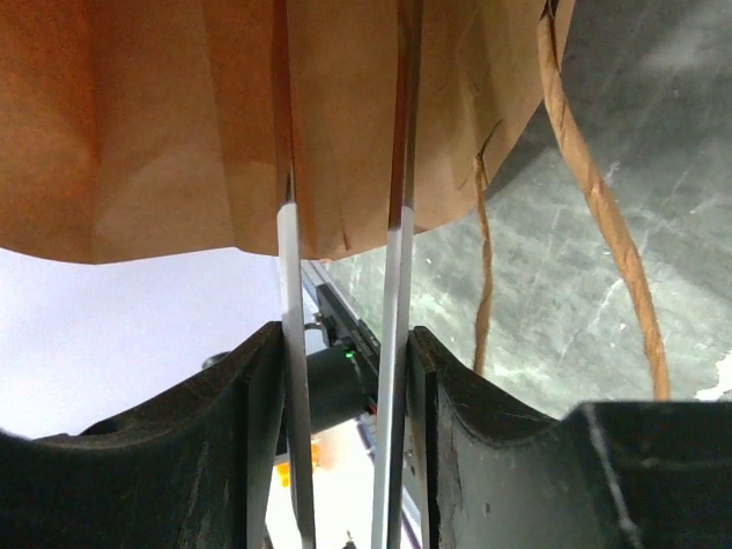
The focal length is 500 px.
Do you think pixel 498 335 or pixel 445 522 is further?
pixel 498 335

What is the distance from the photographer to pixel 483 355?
0.246 meters

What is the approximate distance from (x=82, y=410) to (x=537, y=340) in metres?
0.639

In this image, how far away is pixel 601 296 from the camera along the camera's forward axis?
0.163 m

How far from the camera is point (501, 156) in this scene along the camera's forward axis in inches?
7.19

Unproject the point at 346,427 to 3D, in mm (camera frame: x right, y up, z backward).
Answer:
(-21, -158, -520)

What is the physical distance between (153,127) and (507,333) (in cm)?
17.3

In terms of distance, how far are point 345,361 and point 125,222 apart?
0.243 m

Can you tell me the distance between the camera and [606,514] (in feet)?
0.100

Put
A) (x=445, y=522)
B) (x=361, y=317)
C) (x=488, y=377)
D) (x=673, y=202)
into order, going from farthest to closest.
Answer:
(x=361, y=317) → (x=488, y=377) → (x=673, y=202) → (x=445, y=522)

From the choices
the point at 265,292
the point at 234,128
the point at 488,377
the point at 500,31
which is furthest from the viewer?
the point at 265,292

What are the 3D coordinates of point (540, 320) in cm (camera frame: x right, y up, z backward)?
(6.9, -1.8, -19.7)

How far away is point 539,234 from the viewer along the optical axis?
0.600ft

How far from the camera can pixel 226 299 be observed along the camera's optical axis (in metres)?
0.676

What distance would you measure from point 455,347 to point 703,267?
0.519 feet

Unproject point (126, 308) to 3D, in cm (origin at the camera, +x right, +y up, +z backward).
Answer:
(-29.5, -4.1, -61.7)

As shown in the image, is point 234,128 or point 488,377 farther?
point 488,377

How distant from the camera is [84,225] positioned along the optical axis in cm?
19.5

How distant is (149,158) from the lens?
0.662 feet

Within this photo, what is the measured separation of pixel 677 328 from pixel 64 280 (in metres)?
0.607

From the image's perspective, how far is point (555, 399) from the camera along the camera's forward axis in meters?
0.204

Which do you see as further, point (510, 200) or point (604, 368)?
point (510, 200)

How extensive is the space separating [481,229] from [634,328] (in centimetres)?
7.3
